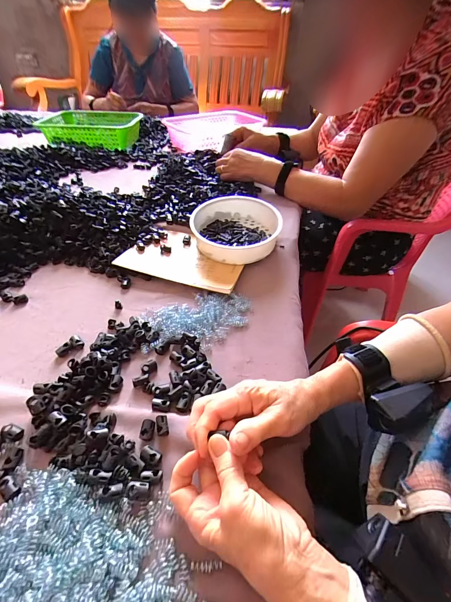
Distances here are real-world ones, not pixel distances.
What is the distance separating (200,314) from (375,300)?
101.0 cm

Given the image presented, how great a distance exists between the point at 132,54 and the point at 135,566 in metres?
1.636

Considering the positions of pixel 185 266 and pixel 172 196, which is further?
pixel 172 196

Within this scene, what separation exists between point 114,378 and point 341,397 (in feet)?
0.829

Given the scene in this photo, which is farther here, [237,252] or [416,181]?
[416,181]

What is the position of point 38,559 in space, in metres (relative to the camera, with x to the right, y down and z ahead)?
(-0.144, 0.199, 0.221)

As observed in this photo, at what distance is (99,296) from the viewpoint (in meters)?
0.456

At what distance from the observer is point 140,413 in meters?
0.313

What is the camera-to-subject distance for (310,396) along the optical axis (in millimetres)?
272

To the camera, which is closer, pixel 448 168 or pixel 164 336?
pixel 164 336

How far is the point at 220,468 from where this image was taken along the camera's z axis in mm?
226

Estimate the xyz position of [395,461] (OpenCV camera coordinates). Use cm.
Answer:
(17.1, 16.0, 28.7)

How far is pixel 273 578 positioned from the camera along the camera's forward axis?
181 mm

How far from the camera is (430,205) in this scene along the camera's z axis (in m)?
0.702

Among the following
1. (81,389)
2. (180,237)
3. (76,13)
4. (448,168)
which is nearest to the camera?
(81,389)

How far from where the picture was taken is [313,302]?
82.0 centimetres

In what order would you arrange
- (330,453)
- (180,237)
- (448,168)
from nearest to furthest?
(330,453) → (180,237) → (448,168)

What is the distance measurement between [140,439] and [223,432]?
97 mm

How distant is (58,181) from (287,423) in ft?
2.637

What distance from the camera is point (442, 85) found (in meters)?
0.496

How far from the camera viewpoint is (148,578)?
8.50 inches

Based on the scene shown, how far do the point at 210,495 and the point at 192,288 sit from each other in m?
0.289

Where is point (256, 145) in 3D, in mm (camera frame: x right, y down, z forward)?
(88, -440, 810)
